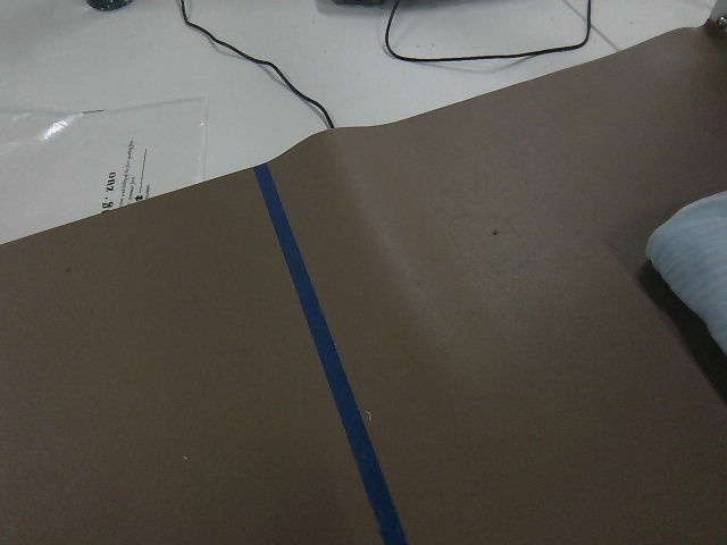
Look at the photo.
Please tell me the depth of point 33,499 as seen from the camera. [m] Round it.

0.26 m

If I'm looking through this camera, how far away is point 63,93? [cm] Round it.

59 cm

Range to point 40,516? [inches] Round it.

10 in

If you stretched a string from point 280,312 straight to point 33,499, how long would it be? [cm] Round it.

15 cm

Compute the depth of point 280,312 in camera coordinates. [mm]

304 mm

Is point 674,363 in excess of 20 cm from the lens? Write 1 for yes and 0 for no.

1

